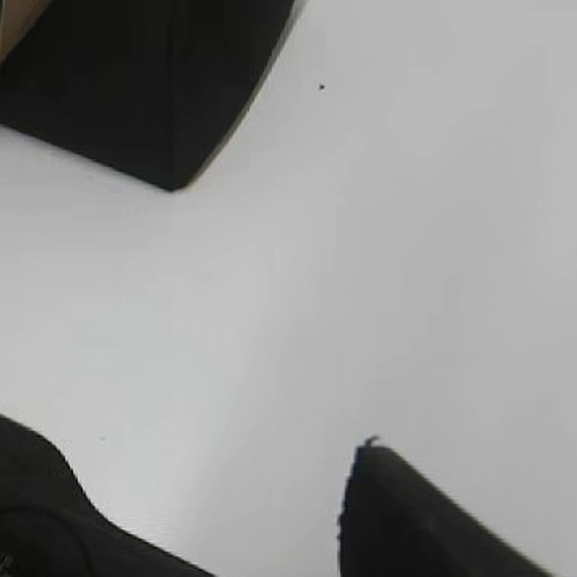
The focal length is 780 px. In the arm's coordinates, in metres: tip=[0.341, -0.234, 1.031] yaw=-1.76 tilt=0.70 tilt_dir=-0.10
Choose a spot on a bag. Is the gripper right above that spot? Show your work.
Bag: at (127, 81)
Going straight down, the gripper lands at: (199, 551)
Error right in the image ≈ -0.029 m
Error up in the image ≈ 0.210 m
Image right, in the arm's axes = (cos(yaw), sin(yaw)) = (cos(-1.76), sin(-1.76)) = (-0.188, -0.982)
Image up, in the arm's axes = (-sin(yaw), cos(yaw)) = (0.982, -0.188)
Move = error right · image right + error up · image up = -0.029 · (-0.188, -0.982) + 0.210 · (0.982, -0.188) = (0.212, -0.011) m
Goal = tip + move = (0.341, -0.234) + (0.212, -0.011) = (0.553, -0.245) m
Length of the move = √(0.212² + (-0.011)²) = 0.212 m
Lined up (within 0.02 m)? 0.212 ≥ 0.02, so no
